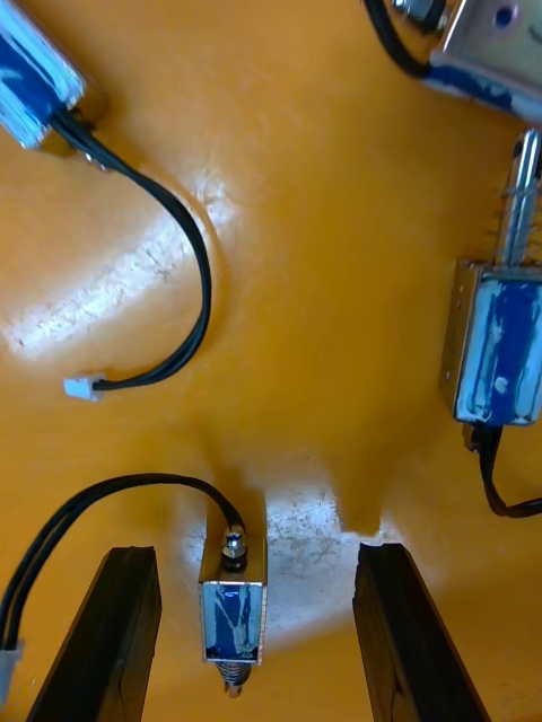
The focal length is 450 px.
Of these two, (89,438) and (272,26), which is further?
(89,438)

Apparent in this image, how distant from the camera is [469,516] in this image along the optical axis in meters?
0.109

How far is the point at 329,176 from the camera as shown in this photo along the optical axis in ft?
0.282

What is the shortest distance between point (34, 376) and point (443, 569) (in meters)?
0.112

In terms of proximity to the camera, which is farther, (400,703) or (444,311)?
(444,311)

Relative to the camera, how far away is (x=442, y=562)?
4.46 inches

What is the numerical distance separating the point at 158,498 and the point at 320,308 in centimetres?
6.2

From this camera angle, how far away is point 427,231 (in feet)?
0.289

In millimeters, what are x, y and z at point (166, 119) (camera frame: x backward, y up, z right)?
(-84, 44, -18)

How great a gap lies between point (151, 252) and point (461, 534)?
10.0cm

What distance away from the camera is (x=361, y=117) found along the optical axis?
0.271 ft

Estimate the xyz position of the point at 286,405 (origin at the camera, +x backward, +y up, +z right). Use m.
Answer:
(-0.101, -0.013, 0.006)

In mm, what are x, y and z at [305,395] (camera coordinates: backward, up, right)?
(-100, -10, 10)

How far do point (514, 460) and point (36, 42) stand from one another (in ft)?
0.416

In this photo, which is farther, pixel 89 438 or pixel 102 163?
pixel 89 438

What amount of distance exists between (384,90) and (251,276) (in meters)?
0.043

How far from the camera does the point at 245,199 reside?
3.47 inches

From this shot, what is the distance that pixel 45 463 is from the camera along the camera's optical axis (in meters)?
0.109

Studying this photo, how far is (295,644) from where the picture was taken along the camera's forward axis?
0.124 meters

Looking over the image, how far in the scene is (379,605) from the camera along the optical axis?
8.6 cm

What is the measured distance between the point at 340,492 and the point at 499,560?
0.151 ft
